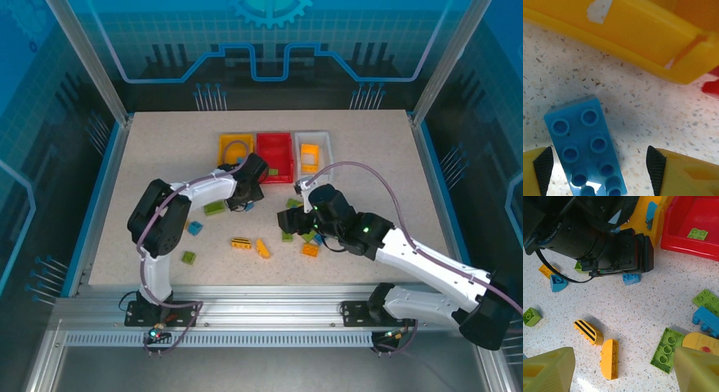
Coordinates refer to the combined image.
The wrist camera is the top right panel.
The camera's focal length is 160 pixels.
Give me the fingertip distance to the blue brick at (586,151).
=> approx. 0.4 in
